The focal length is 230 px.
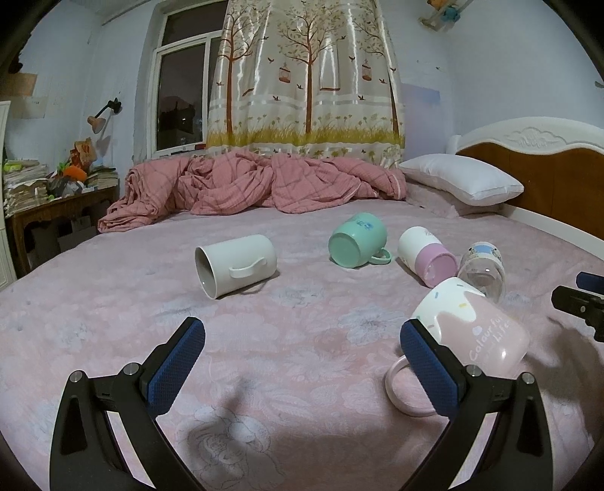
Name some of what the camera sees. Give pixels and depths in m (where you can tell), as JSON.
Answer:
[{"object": "rumpled pink quilt", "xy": [249, 185], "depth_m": 0.969}, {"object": "pink bed sheet", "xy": [295, 363], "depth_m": 0.197}, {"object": "white pillow", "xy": [464, 179], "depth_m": 0.731}, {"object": "mint green mug", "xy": [357, 240], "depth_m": 0.390}, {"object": "cluttered wooden table", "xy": [57, 204]}, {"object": "white mug", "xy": [236, 264], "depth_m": 0.310}]

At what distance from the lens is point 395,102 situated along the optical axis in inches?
43.95

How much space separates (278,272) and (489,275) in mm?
339

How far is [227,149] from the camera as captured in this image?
3.926 feet

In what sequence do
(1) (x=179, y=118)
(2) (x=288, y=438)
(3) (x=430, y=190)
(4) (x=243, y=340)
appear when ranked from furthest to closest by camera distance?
(1) (x=179, y=118) → (3) (x=430, y=190) → (4) (x=243, y=340) → (2) (x=288, y=438)

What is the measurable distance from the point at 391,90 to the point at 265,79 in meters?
0.76

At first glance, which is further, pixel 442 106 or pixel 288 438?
pixel 442 106

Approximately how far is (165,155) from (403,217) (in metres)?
1.49

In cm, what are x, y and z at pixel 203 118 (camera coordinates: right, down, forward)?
(-66.3, -90.7, 128.2)

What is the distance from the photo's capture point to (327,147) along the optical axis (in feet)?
4.10

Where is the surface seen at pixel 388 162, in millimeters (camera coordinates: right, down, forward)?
(524, -540, 1254)

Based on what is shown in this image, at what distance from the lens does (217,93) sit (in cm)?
107.0

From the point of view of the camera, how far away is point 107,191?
1083 mm

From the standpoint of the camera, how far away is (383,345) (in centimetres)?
21.2

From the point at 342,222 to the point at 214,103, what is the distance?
41.99 inches

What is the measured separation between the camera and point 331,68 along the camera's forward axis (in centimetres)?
104.3

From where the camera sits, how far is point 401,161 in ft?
4.15

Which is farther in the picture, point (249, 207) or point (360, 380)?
point (249, 207)
